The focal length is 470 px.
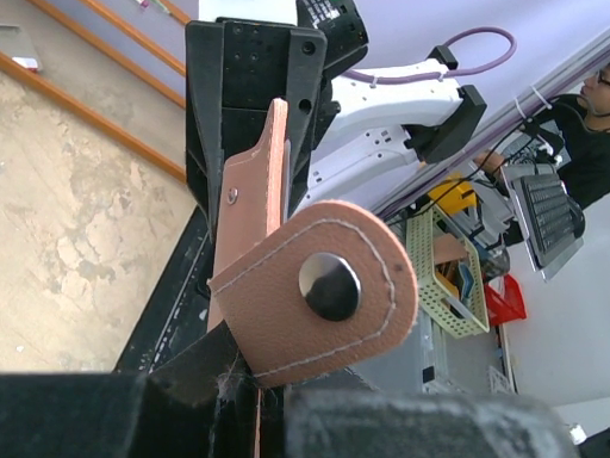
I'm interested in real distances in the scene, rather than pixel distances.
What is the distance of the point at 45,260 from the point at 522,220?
0.673m

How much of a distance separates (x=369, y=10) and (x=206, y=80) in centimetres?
57.2

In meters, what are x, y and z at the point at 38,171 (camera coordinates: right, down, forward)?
(-0.349, -0.076, 0.595)

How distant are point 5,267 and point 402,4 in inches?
26.23

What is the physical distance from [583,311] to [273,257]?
3.364m

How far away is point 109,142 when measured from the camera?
0.700m

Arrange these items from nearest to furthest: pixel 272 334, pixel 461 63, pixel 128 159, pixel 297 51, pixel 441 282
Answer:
pixel 272 334, pixel 297 51, pixel 128 159, pixel 461 63, pixel 441 282

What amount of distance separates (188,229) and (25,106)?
11.19 inches

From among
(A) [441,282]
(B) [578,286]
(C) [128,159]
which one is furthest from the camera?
(B) [578,286]

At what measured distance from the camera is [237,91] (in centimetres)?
27.6

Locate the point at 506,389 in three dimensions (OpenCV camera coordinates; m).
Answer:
(1.266, 1.003, 2.926)

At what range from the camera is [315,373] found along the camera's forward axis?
73 mm

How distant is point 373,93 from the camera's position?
0.466 meters

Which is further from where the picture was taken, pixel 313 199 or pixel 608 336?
pixel 608 336

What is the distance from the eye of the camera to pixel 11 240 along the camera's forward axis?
527 millimetres

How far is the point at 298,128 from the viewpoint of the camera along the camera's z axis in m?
0.263

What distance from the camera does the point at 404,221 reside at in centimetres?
122.9

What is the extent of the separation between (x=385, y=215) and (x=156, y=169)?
0.484 meters

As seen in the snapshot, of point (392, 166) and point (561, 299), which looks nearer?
point (392, 166)

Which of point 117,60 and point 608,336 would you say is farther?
point 608,336

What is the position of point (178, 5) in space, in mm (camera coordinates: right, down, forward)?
(-211, -371, 753)

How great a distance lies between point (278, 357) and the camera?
0.249 ft

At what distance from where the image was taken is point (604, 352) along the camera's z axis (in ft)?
8.772
